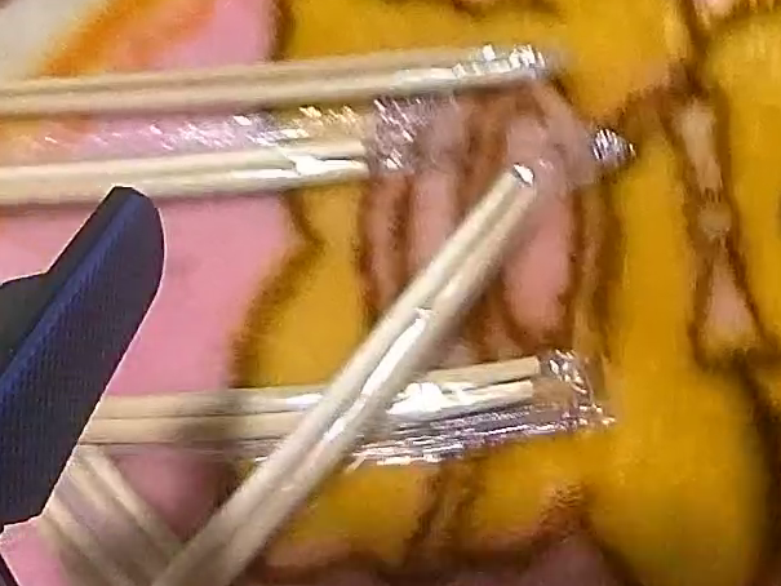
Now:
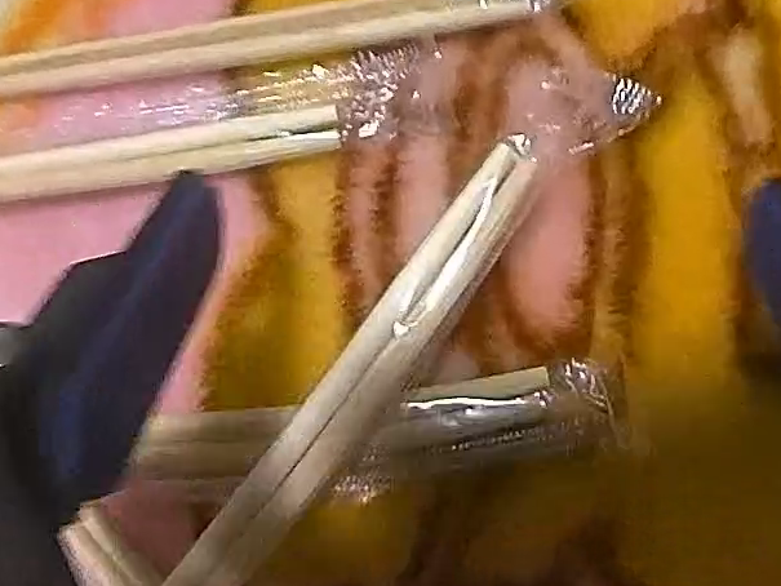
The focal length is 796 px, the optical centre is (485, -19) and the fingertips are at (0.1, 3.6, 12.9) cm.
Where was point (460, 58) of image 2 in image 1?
[468, 111]
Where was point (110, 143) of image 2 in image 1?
[153, 160]
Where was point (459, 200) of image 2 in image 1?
[468, 222]
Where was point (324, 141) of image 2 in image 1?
[351, 170]
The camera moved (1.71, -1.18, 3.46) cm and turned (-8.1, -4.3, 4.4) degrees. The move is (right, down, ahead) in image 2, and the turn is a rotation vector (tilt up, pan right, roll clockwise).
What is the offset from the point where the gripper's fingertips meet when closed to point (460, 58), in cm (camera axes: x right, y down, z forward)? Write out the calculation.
Match in image 1: (468, 111)
Lens distortion: small
Without the rotation = (468, 111) rotated by (8.1, 4.3, -4.4) degrees = (533, -4)
Shift in x = 533 - 460 = 73 px
Pixels from centre = 533 - 485 = 48 px
Depth = (focal length * move right - pixels from centre * move ahead) / shift = (796 * 1.71 - 48 * 3.46) / 73 = (1361.16 - 166.08) / 73 = 1195.08 / 73 = 16.4 cm
Right of the camera = (x - centre x) * depth / focal length = (460 - 485) * 16.4 / 796 = -0.5 cm
Down from the camera = (y - centre y) * depth / focal length = (58 - (-19)) * 16.4 / 796 = 1.6 cm
Offset = (right, down, depth) - fingertips = (-0.5, 1.6, 16.4) - (0.1, 3.6, 12.9) = (-0.6, -2.0, 3.5) cm
Is that point where the fingertips would close? no
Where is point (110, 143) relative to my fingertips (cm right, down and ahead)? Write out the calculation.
Match in image 1: (153, 160)
Lens distortion: too large to triangulate
Depth ≈ 15.5 cm
Right of the camera ≈ -8.1 cm
Down from the camera ≈ 3.5 cm
Offset = (right, down, depth) - fingertips = (-8.1, 3.5, 15.5) - (0.1, 3.6, 12.9) = (-8.2, -0.1, 2.6) cm
Is that point where the fingertips would close? no
